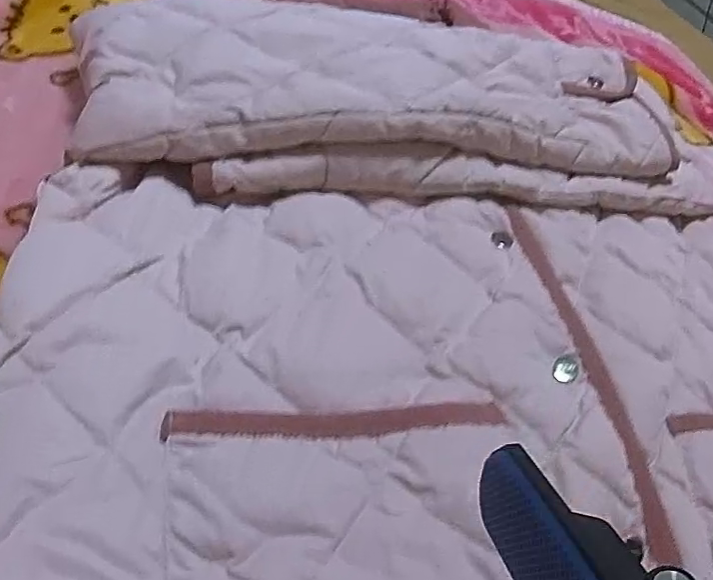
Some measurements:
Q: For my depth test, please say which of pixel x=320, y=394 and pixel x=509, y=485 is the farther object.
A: pixel x=320, y=394
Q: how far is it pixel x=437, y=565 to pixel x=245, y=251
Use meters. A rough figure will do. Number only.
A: 0.18
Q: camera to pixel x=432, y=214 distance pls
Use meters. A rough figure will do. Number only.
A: 0.37
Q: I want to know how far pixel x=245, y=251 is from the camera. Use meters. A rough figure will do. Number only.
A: 0.31
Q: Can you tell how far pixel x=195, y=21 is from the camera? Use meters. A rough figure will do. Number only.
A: 0.40
